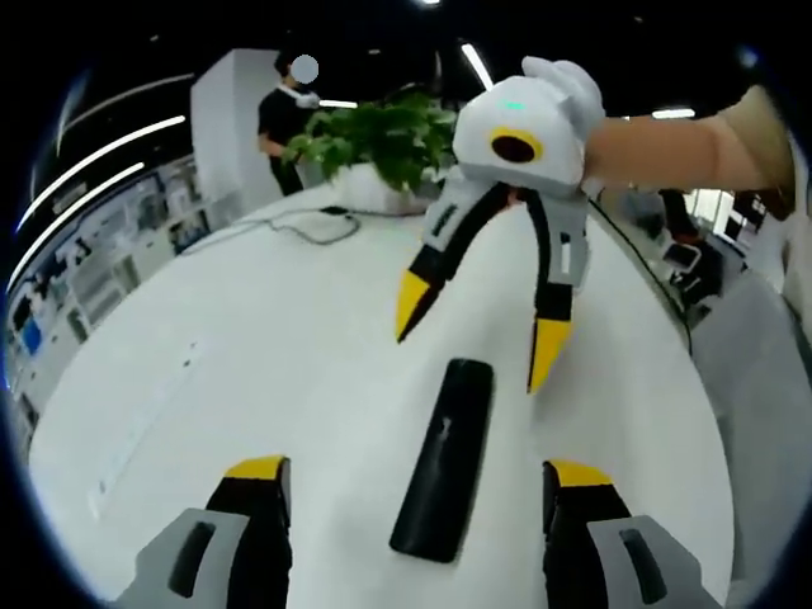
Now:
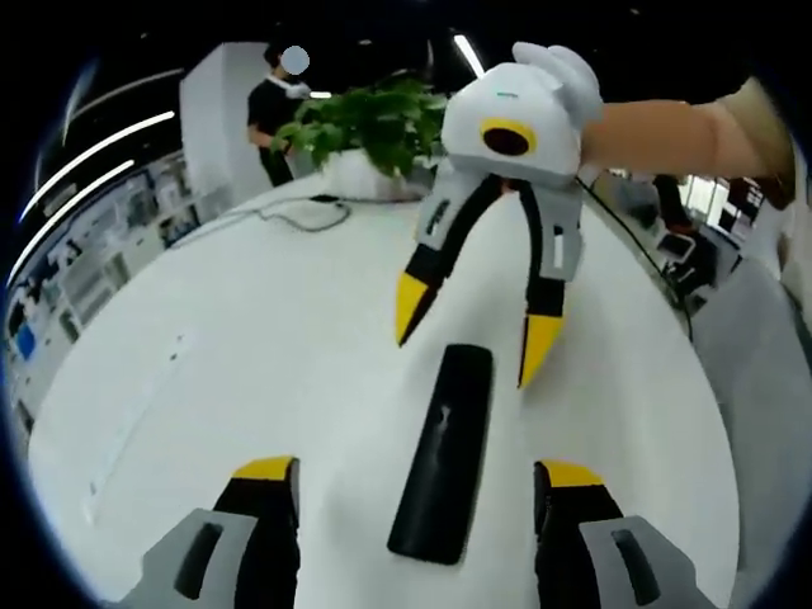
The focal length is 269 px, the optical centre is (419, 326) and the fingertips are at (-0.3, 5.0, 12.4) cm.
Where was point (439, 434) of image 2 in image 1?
[440, 442]
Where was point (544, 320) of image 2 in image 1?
[553, 324]
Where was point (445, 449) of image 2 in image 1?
[446, 457]
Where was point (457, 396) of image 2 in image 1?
[458, 408]
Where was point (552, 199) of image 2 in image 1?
[558, 208]
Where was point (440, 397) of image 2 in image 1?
[442, 409]
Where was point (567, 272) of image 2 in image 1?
[574, 277]
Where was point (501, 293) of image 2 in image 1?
[505, 309]
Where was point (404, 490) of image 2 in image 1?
[406, 494]
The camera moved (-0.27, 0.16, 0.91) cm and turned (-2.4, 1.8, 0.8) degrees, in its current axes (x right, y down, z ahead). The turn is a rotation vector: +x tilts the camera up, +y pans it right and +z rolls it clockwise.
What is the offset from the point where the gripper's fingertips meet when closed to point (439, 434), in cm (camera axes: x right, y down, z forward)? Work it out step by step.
In image 1: (440, 442)
Lens distortion: small
With the camera's turn undone = (440, 442) rotated by (2.4, -1.8, -0.8) degrees = (433, 428)
Shift in x = 433 - 439 = -6 px, too small to triangulate
Depth by eye ~ 15.4 cm
Right of the camera ~ 1.2 cm
Down from the camera ~ 6.5 cm
From the fingertips = (right, down, depth) - fingertips = (1.2, 6.5, 15.4) - (-0.3, 5.0, 12.4) = (1.5, 1.5, 3.0) cm
Between the fingers? no
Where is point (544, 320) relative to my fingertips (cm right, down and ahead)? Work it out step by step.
In image 1: (553, 324)
Lens distortion: small
With the camera's turn undone = (553, 324) rotated by (2.4, -1.8, -0.8) degrees = (543, 311)
Shift in y = 311 - 320 = -9 px, too small to triangulate
Depth by eye ~ 15.0 cm
Right of the camera ~ 7.6 cm
Down from the camera ~ -0.4 cm
From the fingertips = (right, down, depth) - fingertips = (7.6, -0.4, 15.0) - (-0.3, 5.0, 12.4) = (7.9, -5.4, 2.6) cm
Between the fingers? no
